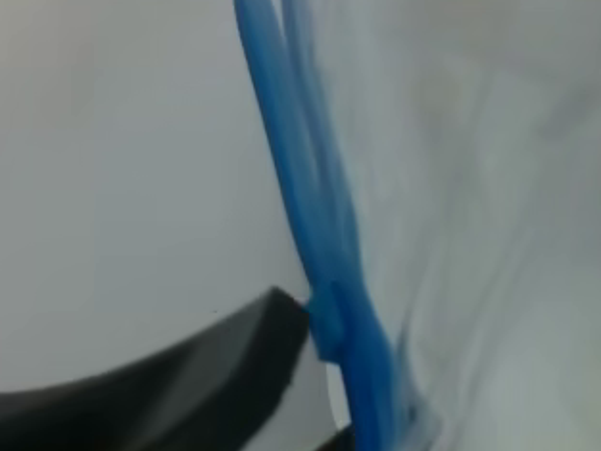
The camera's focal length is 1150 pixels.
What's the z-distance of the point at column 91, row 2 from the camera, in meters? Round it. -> The range from the camera to the point at column 91, row 2 is 0.74 meters.
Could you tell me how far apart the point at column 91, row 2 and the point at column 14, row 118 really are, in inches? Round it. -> Taking depth into account, the point at column 91, row 2 and the point at column 14, row 118 are 4 inches apart.
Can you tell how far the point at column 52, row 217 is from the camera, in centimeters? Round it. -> The z-distance from the camera to the point at column 52, row 217 is 79 centimeters.
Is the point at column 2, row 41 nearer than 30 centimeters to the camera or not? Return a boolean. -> False
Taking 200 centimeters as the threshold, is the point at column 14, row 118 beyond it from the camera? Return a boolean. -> False
